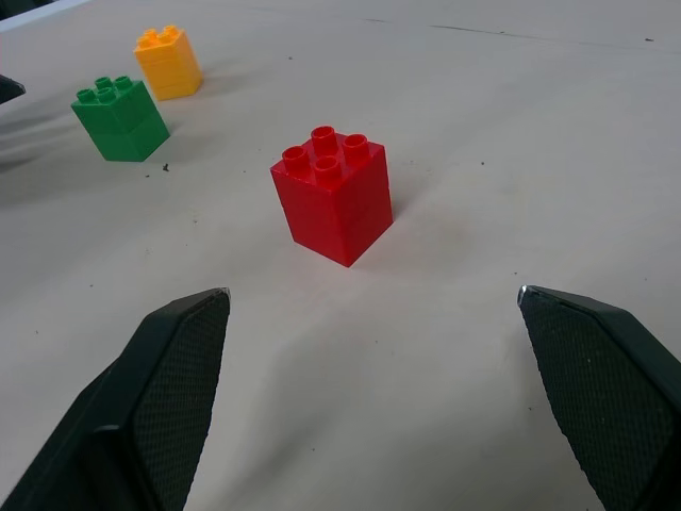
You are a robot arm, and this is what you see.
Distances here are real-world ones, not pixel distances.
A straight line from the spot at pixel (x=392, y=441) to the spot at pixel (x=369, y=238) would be 3.0 in long.
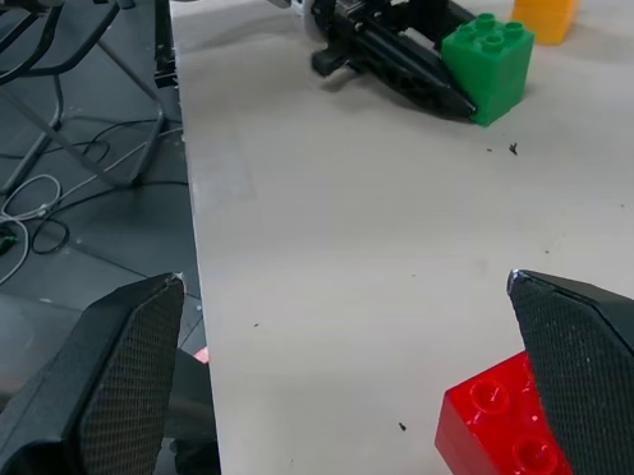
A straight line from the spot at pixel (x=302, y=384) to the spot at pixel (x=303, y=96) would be 6.7 in long.
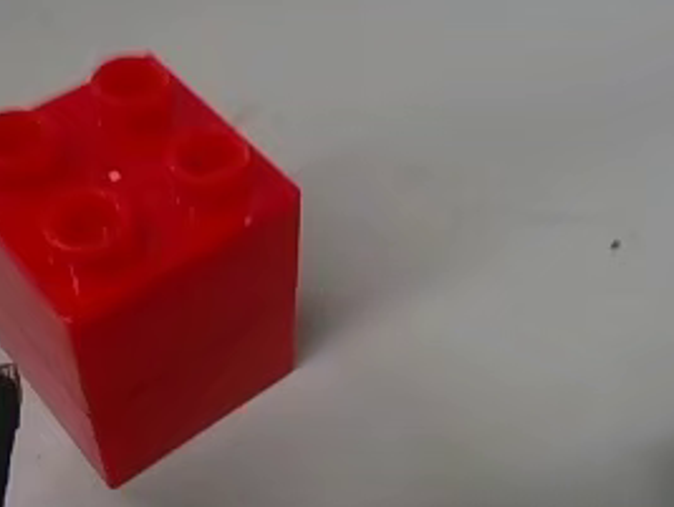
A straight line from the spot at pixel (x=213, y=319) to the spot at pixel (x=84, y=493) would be 1.2 in long.
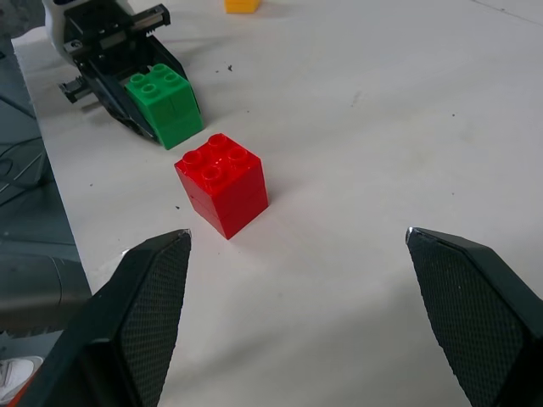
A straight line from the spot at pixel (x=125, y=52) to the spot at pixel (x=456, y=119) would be 8.9 in long.
